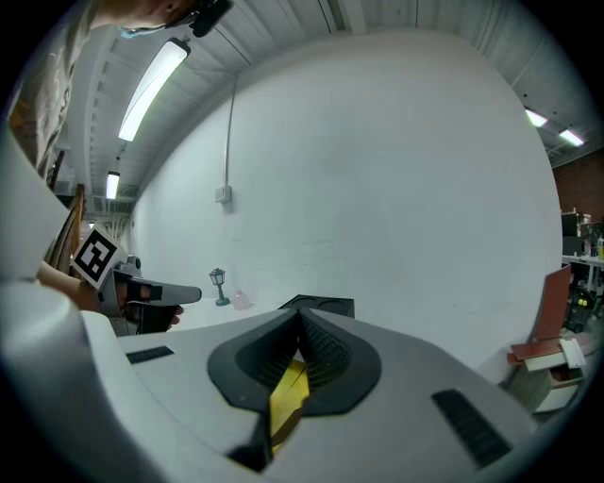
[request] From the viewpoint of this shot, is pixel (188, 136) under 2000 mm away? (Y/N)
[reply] Y
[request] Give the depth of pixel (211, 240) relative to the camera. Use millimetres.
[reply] 775 mm
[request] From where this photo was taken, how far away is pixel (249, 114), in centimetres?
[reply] 68.0 cm
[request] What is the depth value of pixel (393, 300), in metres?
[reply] 0.442 m
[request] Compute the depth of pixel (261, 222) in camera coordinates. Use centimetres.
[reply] 63.9 cm
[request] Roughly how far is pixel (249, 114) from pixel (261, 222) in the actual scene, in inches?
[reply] 28.0 in
